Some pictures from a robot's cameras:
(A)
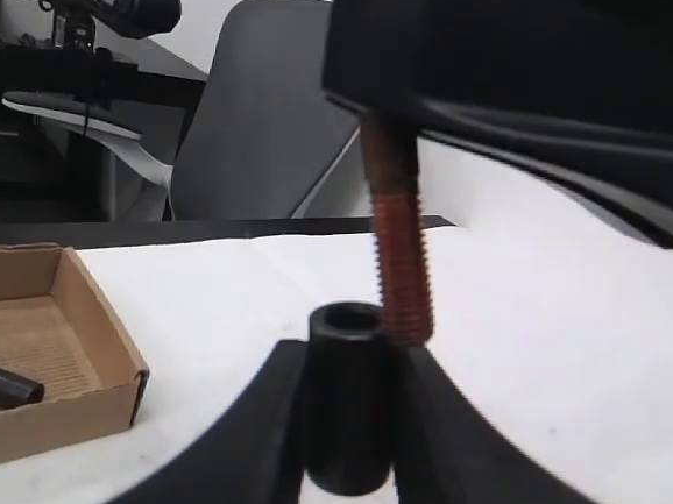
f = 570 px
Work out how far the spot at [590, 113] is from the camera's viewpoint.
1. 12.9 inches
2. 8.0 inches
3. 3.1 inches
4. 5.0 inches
3
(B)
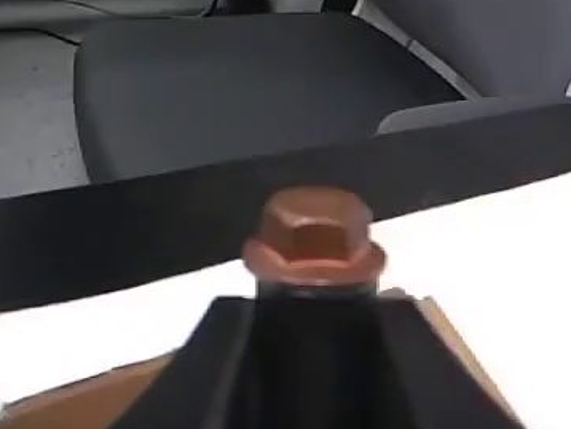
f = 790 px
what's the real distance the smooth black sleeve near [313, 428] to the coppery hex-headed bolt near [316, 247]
0.9 inches
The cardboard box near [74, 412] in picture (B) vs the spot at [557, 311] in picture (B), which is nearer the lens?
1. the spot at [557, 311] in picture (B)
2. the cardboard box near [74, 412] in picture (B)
2
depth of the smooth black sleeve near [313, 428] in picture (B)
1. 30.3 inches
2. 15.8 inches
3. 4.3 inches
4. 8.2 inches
3
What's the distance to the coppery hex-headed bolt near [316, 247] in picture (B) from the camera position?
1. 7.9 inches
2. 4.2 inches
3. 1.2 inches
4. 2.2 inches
2
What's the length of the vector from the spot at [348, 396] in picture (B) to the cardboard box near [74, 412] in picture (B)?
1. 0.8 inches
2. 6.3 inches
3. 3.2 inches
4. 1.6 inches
2
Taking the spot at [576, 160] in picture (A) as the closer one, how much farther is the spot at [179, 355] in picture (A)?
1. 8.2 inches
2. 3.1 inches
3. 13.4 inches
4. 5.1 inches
3
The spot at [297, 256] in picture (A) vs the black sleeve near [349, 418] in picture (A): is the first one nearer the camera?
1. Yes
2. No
2
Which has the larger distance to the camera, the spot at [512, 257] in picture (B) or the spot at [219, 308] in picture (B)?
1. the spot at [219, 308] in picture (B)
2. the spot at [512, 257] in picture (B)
2
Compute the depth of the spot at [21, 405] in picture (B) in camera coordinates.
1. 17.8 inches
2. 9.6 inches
2
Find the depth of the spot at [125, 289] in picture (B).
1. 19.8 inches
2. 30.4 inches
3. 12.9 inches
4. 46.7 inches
3
